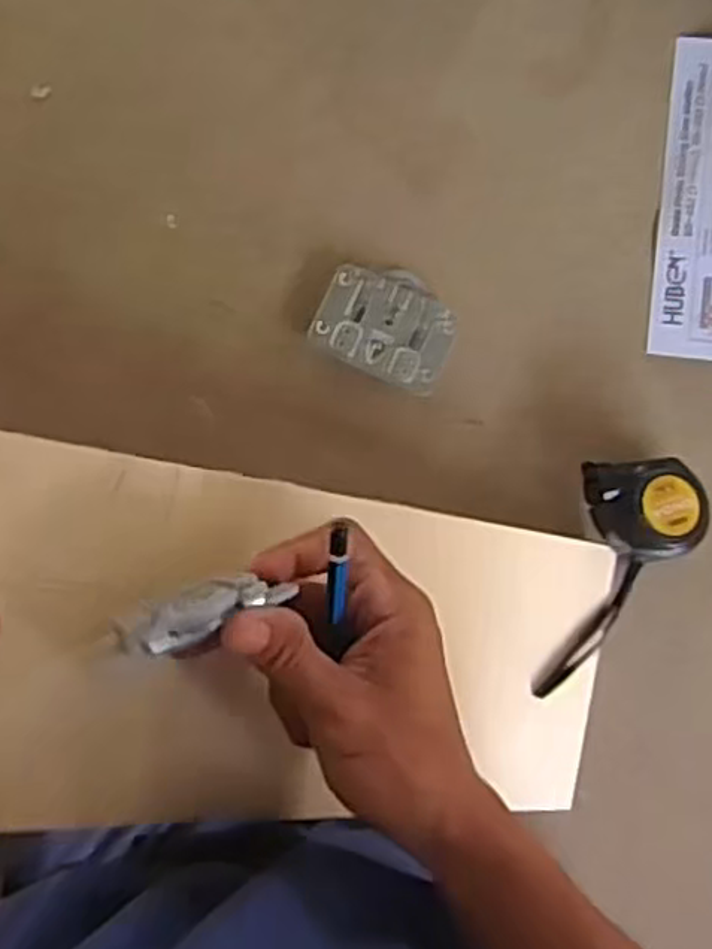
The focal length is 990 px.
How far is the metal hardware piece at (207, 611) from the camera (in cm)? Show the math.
Edges: (116, 644), (298, 588)
True size ~ 7.0 cm
Size in pixels = sqrt((298 - 116)**2 + (644 - 588)**2) = 190 px
Distance = focal length * true size / size in pixels = 990 * 7.0 / 190 = 36.5 cm
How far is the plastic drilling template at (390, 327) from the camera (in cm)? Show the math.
Edges: (324, 293), (450, 351)
True size ~ 8.3 cm
Size in pixels = sqrt((450 - 324)**2 + (351 - 293)**2) = 139 px
Distance = focal length * true size / size in pixels = 990 * 8.3 / 139 = 59.1 cm
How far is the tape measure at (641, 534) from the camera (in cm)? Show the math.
Edges: (598, 461), (544, 698)
True size ~ 14.1 cm
Size in pixels = sqrt((598 - 544)**2 + (698 - 461)**2) = 243 px
Distance = focal length * true size / size in pixels = 990 * 14.1 / 243 = 57.4 cm
